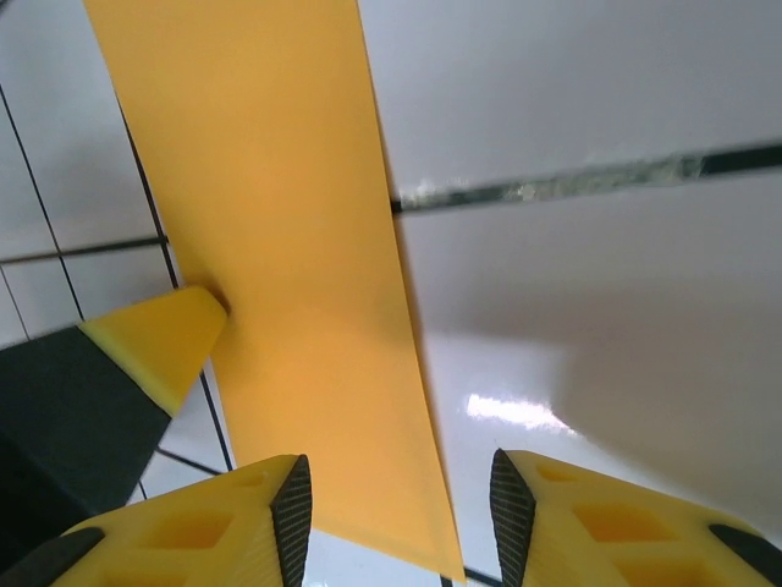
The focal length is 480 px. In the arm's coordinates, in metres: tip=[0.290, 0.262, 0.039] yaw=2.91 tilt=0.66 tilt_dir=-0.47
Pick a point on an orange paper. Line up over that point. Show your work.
Orange paper: pixel (246, 94)
Where the gripper would land: (470, 413)
Offset right in the picture ≈ -0.065 m
Offset up in the picture ≈ 0.074 m
Picture right, in the arm's axes = (cos(yaw), sin(yaw)) = (cos(2.91), sin(2.91)) = (-0.973, 0.230)
Picture up, in the arm's axes = (-sin(yaw), cos(yaw)) = (-0.230, -0.973)
Move = offset right × picture right + offset up × picture up = -0.065 × (-0.973, 0.230) + 0.074 × (-0.230, -0.973) = (0.046, -0.087) m
Goal = tip + move = (0.290, 0.262) + (0.046, -0.087) = (0.336, 0.175) m
Length of the move = √(0.046² + (-0.087)²) = 0.098 m
Lined up already (within 0.02 m)? 0.098 ≥ 0.02, so no
